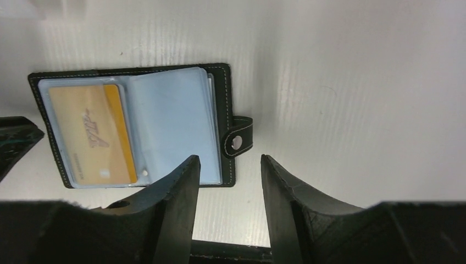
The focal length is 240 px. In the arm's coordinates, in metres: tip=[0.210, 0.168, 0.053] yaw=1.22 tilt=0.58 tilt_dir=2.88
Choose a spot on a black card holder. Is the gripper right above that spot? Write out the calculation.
Black card holder: pixel (233, 128)
Spot straight below the gripper: (229, 155)
Gap right in the image ≈ 0.001 m
Gap up in the image ≈ 0.016 m
Image right, in the arm's axes = (cos(yaw), sin(yaw)) = (cos(1.22), sin(1.22)) = (0.344, 0.939)
Image up, in the arm's axes = (-sin(yaw), cos(yaw)) = (-0.939, 0.344)
Move = gap right · image right + gap up · image up = 0.001 · (0.344, 0.939) + 0.016 · (-0.939, 0.344) = (-0.015, 0.006) m
Target = tip + move = (0.210, 0.168) + (-0.015, 0.006) = (0.195, 0.174) m
Distance to move = √((-0.015)² + 0.006²) = 0.016 m
Lined up (within 0.02 m)? 0.016 < 0.02, so yes
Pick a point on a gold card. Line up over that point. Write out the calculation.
Gold card: pixel (88, 110)
Spot straight below the gripper: (229, 155)
Gap right in the image ≈ -0.114 m
Gap up in the image ≈ 0.022 m
Image right, in the arm's axes = (cos(yaw), sin(yaw)) = (cos(1.22), sin(1.22)) = (0.344, 0.939)
Image up, in the arm's axes = (-sin(yaw), cos(yaw)) = (-0.939, 0.344)
Move = gap right · image right + gap up · image up = -0.114 · (0.344, 0.939) + 0.022 · (-0.939, 0.344) = (-0.060, -0.099) m
Target = tip + move = (0.210, 0.168) + (-0.060, -0.099) = (0.150, 0.069) m
Distance to move = √((-0.060)² + (-0.099)²) = 0.116 m
Lined up already (within 0.02 m)? 0.116 ≥ 0.02, so no
